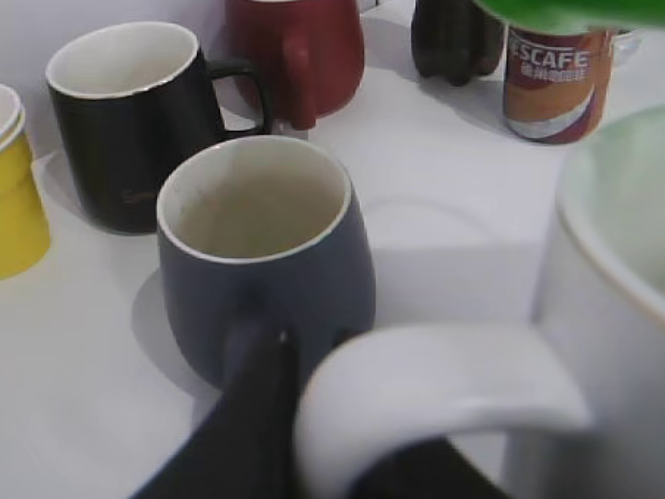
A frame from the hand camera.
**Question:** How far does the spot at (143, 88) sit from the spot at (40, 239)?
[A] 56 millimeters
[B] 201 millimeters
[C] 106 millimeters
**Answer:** C

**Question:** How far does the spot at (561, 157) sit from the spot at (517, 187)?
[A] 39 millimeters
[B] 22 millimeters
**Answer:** A

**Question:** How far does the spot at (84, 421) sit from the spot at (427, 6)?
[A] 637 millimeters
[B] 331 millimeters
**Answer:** B

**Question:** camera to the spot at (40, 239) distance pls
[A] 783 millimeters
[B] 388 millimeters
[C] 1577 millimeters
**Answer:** B

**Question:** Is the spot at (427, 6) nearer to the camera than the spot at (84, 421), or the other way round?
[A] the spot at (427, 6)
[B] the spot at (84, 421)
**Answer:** B

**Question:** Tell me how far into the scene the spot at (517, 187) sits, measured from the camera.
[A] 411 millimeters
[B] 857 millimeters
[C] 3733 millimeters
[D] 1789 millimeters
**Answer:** A

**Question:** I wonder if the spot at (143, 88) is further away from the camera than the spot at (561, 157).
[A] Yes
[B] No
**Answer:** B

